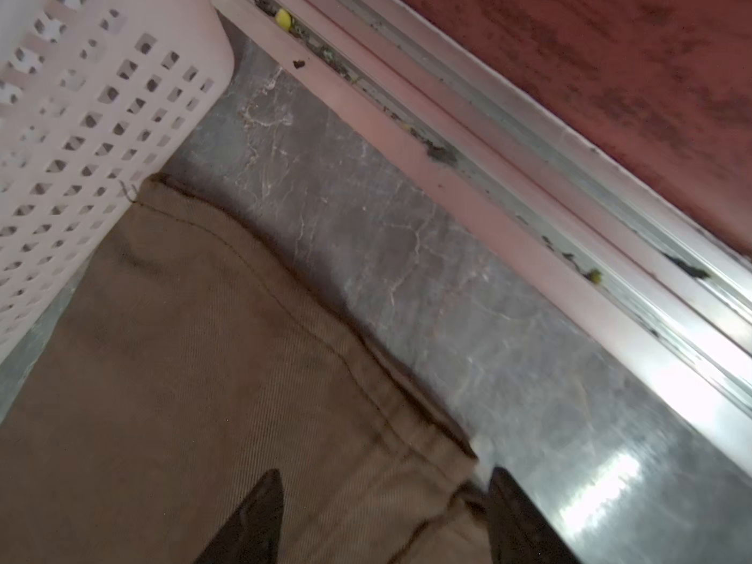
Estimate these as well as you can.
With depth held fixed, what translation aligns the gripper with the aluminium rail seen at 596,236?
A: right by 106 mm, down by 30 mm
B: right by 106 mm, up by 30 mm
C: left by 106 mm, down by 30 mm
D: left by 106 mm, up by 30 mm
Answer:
B
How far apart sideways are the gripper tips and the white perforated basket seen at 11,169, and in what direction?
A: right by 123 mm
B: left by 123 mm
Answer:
B
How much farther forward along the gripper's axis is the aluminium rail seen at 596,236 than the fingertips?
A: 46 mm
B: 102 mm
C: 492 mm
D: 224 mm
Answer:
B
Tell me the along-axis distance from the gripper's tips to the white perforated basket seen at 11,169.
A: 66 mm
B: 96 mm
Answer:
A
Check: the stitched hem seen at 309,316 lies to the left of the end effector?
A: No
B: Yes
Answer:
B
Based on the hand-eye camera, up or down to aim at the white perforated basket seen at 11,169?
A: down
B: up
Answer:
B
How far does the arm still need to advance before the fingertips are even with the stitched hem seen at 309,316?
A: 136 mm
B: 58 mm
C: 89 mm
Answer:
C
